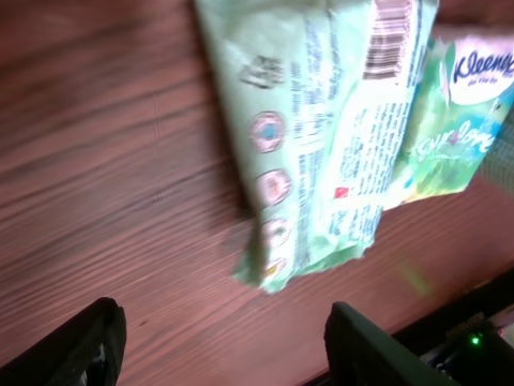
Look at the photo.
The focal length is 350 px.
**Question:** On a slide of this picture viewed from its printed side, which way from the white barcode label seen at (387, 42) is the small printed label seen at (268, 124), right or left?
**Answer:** left

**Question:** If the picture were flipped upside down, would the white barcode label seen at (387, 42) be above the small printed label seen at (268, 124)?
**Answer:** no

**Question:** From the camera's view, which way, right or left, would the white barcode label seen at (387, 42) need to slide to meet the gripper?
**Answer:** left

